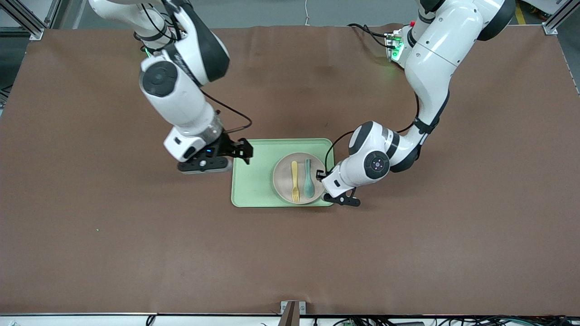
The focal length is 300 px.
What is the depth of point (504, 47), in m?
1.328
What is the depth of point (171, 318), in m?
0.972
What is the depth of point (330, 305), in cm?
96.8
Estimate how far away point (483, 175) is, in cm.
111.8
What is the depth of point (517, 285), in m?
0.978
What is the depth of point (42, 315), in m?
0.971
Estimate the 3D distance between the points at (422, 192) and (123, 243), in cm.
108.6
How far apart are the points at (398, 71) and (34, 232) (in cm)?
154.3
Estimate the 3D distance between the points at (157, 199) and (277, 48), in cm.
81.2
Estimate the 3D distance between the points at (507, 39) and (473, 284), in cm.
108.5
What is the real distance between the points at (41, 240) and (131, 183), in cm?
34.6
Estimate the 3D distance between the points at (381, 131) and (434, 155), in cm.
48.5
